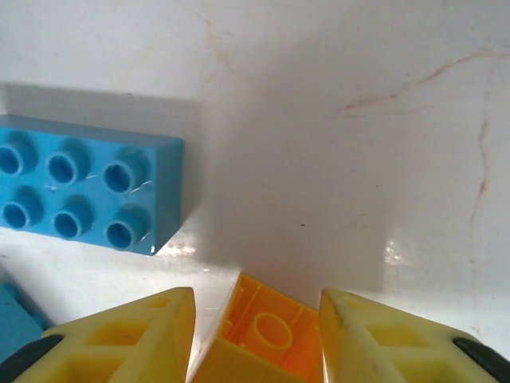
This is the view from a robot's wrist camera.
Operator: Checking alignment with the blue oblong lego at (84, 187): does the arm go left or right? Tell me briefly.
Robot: My answer: left.
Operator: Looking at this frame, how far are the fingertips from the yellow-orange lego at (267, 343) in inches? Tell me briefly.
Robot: Distance is 0.6 inches.
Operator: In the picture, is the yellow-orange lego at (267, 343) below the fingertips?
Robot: Yes.
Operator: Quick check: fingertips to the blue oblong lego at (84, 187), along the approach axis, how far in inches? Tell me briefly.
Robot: Around 0.3 inches to go.
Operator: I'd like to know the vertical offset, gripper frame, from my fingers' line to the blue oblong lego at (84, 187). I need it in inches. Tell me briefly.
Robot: Nudge it 1.4 inches up.
